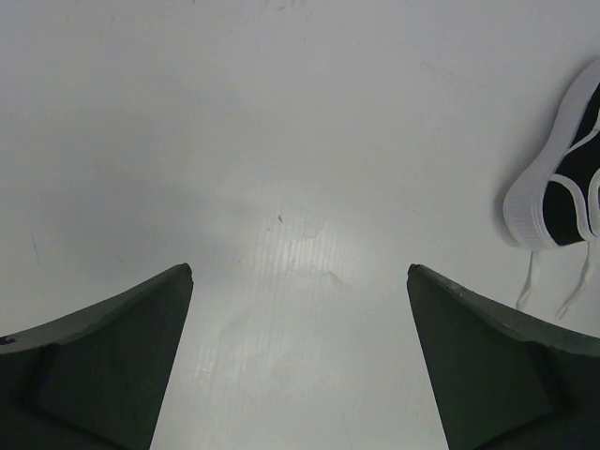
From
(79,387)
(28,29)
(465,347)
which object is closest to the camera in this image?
(79,387)

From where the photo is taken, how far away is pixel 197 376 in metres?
0.315

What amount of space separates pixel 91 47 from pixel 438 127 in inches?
12.13

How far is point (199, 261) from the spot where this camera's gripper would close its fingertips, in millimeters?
179

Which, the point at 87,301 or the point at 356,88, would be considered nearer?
the point at 87,301

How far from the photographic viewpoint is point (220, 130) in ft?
0.994

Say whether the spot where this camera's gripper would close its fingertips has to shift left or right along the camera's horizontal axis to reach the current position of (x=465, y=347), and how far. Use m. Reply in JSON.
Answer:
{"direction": "right", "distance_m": 0.047}

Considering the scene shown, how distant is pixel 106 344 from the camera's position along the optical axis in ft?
0.284

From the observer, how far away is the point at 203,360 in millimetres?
316

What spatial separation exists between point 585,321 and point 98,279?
0.534 meters

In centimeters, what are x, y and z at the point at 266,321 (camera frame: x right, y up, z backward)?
(-2.9, -7.6, -32.7)

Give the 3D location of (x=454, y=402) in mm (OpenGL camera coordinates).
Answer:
(45, -49, -106)

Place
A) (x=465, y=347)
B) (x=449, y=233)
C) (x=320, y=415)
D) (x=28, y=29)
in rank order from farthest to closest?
(x=449, y=233) > (x=320, y=415) > (x=28, y=29) > (x=465, y=347)

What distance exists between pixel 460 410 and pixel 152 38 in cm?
31.6

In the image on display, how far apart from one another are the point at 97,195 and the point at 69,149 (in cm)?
3.9

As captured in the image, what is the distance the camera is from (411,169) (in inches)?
13.86

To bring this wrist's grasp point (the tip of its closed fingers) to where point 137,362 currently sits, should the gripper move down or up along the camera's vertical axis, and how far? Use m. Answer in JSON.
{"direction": "down", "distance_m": 0.018}

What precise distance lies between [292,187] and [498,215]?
0.228 metres

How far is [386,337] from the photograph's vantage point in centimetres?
35.8

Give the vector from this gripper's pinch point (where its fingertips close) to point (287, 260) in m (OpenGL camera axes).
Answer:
(-0.009, -0.005, -0.178)

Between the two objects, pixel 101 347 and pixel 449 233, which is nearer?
pixel 101 347

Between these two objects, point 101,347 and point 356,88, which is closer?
point 101,347

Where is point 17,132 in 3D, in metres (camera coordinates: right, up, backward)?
(-0.207, 0.076, -0.265)

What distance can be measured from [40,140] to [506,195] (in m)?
0.423

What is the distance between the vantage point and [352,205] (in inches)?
13.36

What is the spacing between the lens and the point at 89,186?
282mm

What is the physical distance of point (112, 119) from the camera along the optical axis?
0.281m
